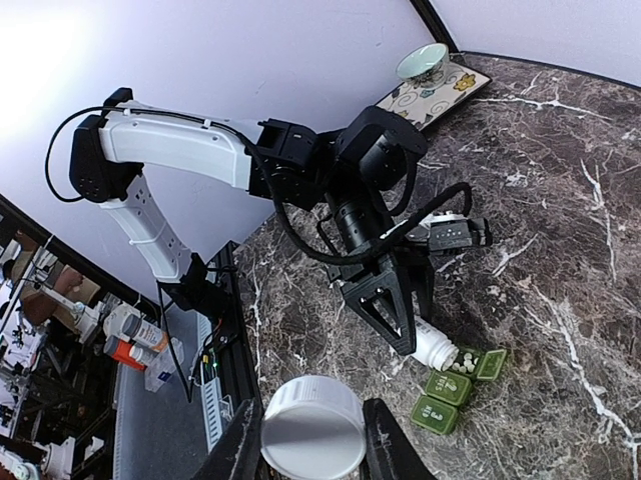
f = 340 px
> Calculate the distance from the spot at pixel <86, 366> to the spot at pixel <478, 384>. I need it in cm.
It's about 372.9 cm.
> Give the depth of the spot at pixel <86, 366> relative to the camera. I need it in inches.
Approximately 111.7 in.
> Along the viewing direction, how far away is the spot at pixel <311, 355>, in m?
That's 0.445 m.
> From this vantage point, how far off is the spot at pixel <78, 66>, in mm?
About 524 mm.
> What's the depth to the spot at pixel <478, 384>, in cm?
Depth: 28.2 cm.
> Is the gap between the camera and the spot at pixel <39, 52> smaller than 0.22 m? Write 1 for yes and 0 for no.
0
